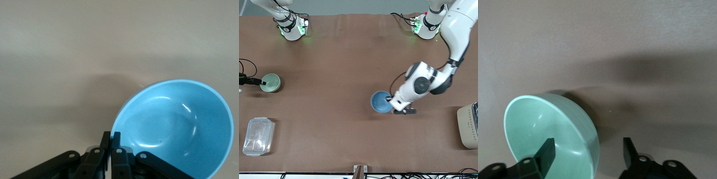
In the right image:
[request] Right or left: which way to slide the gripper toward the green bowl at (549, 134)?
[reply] left
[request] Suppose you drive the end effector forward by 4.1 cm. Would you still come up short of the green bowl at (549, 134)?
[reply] yes
